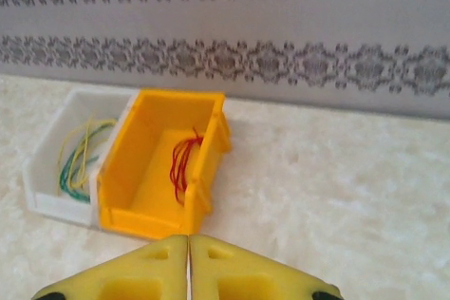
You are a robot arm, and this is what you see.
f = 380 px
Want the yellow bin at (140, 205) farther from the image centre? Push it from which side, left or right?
right
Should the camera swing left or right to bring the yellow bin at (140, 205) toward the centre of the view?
left
